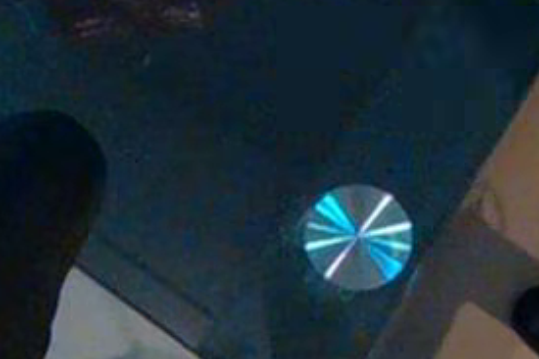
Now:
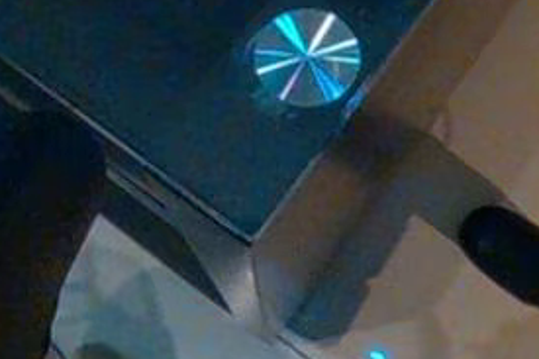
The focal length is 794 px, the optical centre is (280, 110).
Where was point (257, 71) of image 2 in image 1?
[307, 249]
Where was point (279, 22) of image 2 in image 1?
[327, 203]
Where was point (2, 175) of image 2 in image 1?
on the gripper
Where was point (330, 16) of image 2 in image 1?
[382, 198]
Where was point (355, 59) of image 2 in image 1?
[409, 243]
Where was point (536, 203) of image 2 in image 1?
out of view
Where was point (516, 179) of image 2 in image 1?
out of view
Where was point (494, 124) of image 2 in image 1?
out of view
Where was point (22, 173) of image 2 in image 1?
on the gripper
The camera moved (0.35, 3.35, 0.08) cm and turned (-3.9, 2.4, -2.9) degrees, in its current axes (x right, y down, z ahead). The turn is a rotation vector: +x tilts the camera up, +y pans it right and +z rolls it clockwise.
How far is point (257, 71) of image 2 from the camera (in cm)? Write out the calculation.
In image 1: (307, 249)
Lens distortion: small
Corrected for the turn = (307, 249) rotated by (3.9, -2.4, 2.9) degrees = (268, 194)
Disparity in y = 194 − 71 = 123 px
Pixels from centre = 194 − 110 = 84 px
Depth = (focal length × move down − pixels from centre × move ahead) / disparity = (794 × 3.35 − 84 × 0.08) / 123 = (2659.9 − 6.72) / 123 = 2653.18 / 123 = 21.6 cm
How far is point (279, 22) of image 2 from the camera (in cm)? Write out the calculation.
In image 1: (327, 203)
Lens distortion: small
Corrected for the turn = (327, 203) rotated by (3.9, -2.4, 2.9) degrees = (290, 150)
Disparity in y = 150 − 22 = 128 px
Pixels from centre = 150 − 110 = 40 px
Depth = (focal length × move down − pixels from centre × move ahead) / disparity = (794 × 3.35 − 40 × 0.08) / 128 = (2659.9 − 3.2) / 128 = 2656.7 / 128 = 20.8 cm
